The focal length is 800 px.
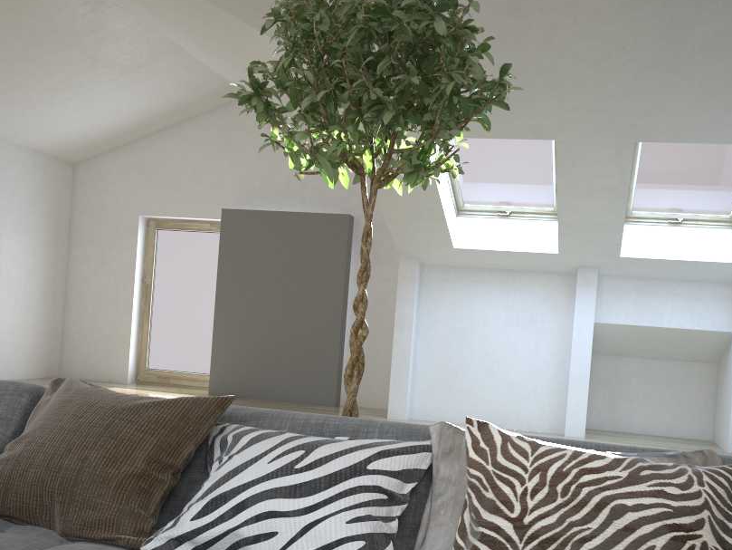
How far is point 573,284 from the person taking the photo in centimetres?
816

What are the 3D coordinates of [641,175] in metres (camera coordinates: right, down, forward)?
(2.44, -0.88, 7.10)

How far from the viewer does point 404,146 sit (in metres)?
2.63

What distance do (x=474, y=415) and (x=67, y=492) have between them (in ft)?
22.6

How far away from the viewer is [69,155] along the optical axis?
34.6 ft

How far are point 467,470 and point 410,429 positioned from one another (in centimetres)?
37

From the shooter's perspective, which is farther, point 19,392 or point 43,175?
point 43,175

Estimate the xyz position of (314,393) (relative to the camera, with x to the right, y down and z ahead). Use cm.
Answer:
(-60, 139, 938)

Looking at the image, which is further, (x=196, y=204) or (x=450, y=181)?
(x=196, y=204)

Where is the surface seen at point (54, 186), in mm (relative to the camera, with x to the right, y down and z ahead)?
(-3897, -1093, 10514)

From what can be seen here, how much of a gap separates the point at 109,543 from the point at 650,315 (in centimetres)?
710

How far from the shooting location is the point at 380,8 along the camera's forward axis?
204 centimetres

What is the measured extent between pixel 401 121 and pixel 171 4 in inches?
188

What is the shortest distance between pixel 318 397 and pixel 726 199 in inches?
192

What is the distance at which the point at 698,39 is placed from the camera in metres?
5.06

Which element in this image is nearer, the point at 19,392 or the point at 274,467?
the point at 274,467

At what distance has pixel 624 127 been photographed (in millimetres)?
5954

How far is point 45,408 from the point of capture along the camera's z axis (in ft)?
6.47

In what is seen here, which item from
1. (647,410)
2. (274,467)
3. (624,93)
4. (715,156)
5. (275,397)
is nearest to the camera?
(274,467)

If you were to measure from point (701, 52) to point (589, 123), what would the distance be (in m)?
1.02

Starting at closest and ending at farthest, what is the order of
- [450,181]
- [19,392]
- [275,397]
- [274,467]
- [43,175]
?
[274,467], [19,392], [450,181], [275,397], [43,175]

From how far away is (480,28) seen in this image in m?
2.64

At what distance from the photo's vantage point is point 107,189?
1071 centimetres
